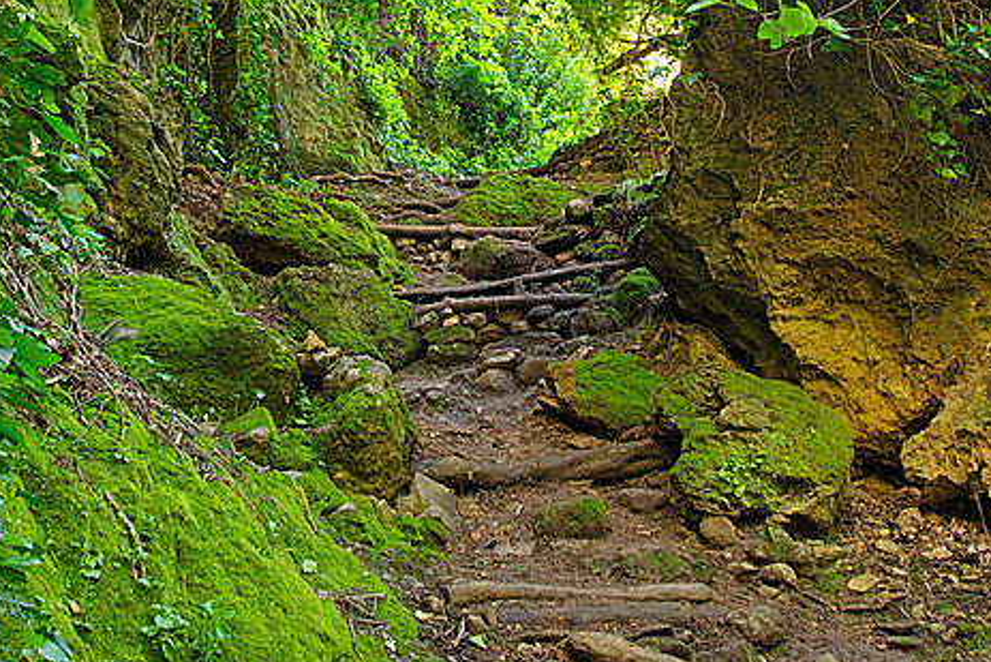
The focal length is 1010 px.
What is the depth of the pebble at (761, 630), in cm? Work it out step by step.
Edges: (730, 624), (783, 625)
Real span: about 21.1 cm
Apparent span = sqrt((783 - 730)^2 + (625 - 624)^2) = 53 px
Depth = focal length * real span / apparent span = 1010 * 21.1 / 53 = 402.1 cm
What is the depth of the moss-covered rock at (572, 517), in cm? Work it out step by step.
Edges: (532, 522), (611, 522)
Real span: about 38.5 cm
Apparent span = 611 - 532 = 79 px
Depth = focal length * real span / apparent span = 1010 * 38.5 / 79 = 492.2 cm
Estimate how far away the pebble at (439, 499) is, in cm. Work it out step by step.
Edges: (411, 483), (461, 518)
Real span: about 30.8 cm
Apparent span = sqrt((461 - 411)^2 + (518 - 483)^2) = 61 px
Depth = focal length * real span / apparent span = 1010 * 30.8 / 61 = 510.0 cm
